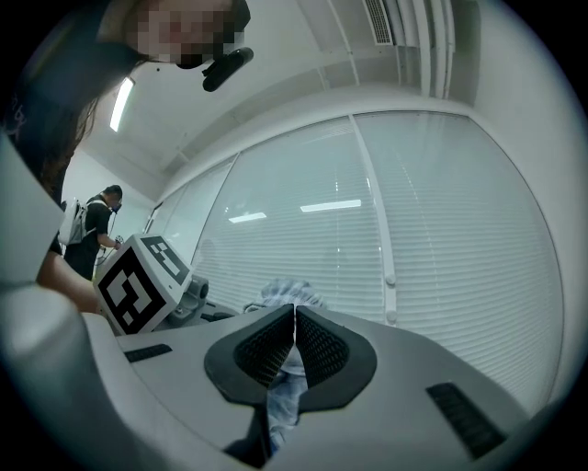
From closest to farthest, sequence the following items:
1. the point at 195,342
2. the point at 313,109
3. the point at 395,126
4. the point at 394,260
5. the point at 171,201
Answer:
the point at 195,342 < the point at 394,260 < the point at 395,126 < the point at 313,109 < the point at 171,201

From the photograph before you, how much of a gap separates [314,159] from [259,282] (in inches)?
27.81

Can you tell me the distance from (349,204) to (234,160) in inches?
45.30

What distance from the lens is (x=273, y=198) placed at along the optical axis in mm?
720

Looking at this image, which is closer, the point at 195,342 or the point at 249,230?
the point at 195,342

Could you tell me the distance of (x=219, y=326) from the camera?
0.204 feet

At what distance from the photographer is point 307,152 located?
31.16 inches

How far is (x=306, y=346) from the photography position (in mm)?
80

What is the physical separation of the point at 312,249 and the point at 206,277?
23.71 inches

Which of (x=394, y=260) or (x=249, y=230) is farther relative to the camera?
(x=249, y=230)

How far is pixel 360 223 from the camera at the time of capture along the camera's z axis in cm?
48.3

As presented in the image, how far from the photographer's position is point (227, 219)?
805 mm

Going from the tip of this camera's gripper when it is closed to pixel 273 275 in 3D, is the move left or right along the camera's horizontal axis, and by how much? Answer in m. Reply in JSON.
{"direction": "left", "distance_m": 0.075}

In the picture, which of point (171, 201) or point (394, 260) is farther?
point (171, 201)

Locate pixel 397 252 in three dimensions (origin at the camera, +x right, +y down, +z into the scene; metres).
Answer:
(0.333, 0.055, 0.387)

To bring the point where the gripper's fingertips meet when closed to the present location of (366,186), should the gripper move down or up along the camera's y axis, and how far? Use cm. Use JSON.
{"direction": "up", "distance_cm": 26.3}

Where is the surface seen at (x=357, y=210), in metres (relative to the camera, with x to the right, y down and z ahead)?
(0.248, -0.098, 0.508)

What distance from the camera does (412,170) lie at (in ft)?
1.552

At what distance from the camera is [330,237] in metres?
0.506

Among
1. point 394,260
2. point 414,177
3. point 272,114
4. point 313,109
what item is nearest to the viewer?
point 394,260

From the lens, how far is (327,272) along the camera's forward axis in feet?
1.498

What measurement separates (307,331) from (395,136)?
987mm

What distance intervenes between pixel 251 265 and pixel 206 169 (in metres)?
1.496

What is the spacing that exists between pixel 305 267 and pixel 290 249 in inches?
3.79

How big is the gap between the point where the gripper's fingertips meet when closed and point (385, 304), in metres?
0.387

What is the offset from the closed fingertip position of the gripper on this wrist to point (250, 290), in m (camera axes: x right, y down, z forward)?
(-0.175, 0.174, 0.433)

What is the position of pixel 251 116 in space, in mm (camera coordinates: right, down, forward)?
(-628, -1742, 1617)
